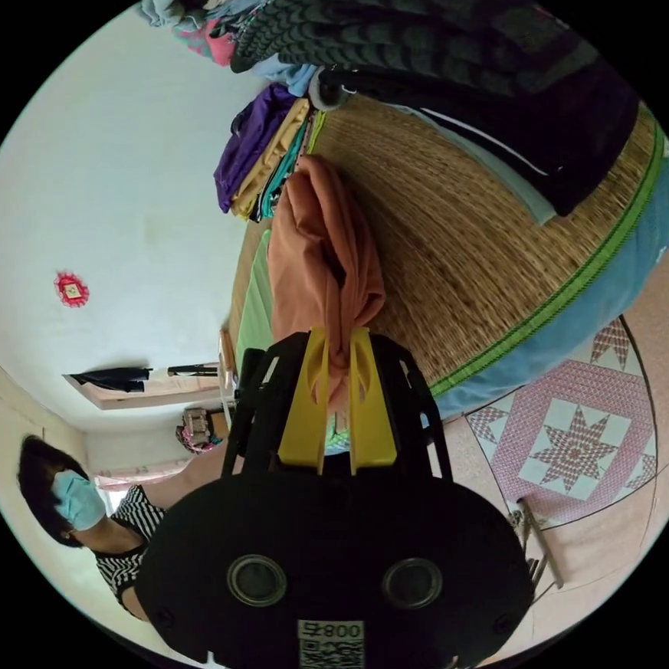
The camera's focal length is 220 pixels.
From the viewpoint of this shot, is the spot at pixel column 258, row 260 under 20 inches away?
no
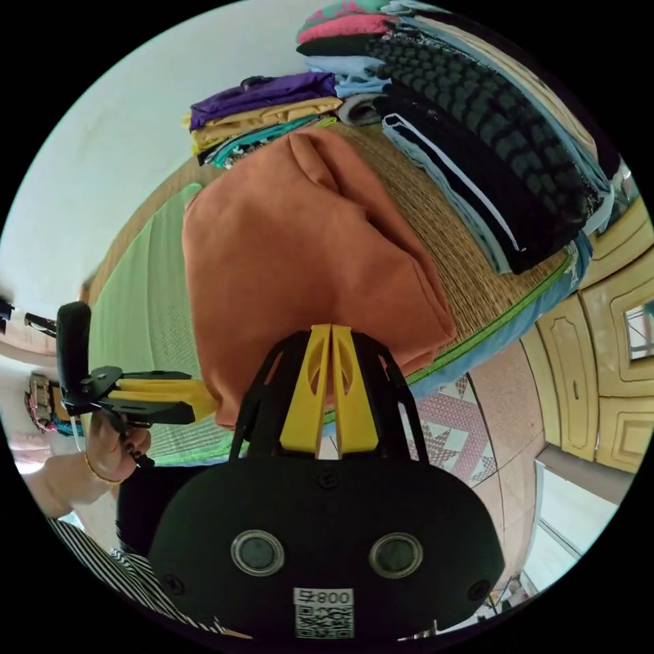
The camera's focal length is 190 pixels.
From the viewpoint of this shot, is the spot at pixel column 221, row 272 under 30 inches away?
yes
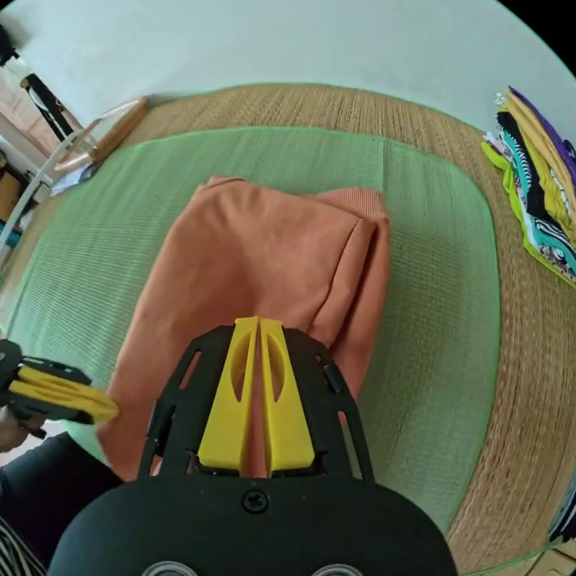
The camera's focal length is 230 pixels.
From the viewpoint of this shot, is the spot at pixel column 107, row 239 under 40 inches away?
yes
